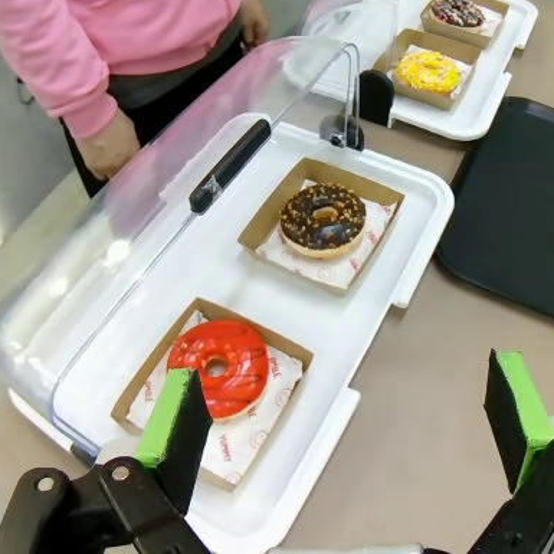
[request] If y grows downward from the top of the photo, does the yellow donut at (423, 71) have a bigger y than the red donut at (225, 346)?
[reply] no
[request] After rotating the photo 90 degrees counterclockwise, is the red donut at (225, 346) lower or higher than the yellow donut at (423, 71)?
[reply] lower
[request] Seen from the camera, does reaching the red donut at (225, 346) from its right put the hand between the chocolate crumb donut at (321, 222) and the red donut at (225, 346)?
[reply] yes
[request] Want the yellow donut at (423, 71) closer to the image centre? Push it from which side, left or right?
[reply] right
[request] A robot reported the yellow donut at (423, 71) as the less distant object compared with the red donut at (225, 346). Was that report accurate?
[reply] no
